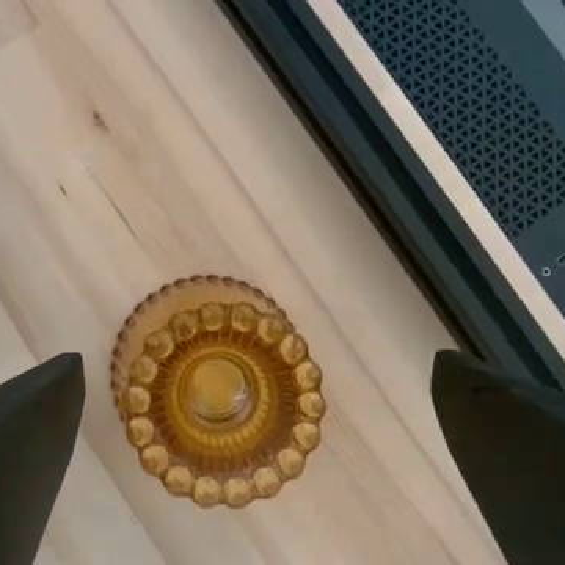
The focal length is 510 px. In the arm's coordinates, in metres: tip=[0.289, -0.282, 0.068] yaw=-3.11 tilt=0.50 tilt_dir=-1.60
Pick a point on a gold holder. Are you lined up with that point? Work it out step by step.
Gold holder: pixel (220, 454)
Spot straight below the gripper: (246, 368)
Gap right in the picture ≈ -0.008 m
Gap up in the picture ≈ -0.024 m
Picture right, in the arm's axes = (cos(yaw), sin(yaw)) = (cos(-3.11), sin(-3.11)) = (-1.000, -0.032)
Picture up, in the arm's axes = (-sin(yaw), cos(yaw)) = (0.032, -1.000)
Move = gap right × picture right + gap up × picture up = -0.008 × (-1.000, -0.032) + (-0.024) × (0.032, -1.000) = (0.007, 0.024) m
Goal = tip + move = (0.289, -0.282) + (0.007, 0.024) = (0.296, -0.258) m
Length of the move = √(0.007² + 0.024²) = 0.025 m
Lined up (within 0.02 m)? 0.025 ≥ 0.02, so no
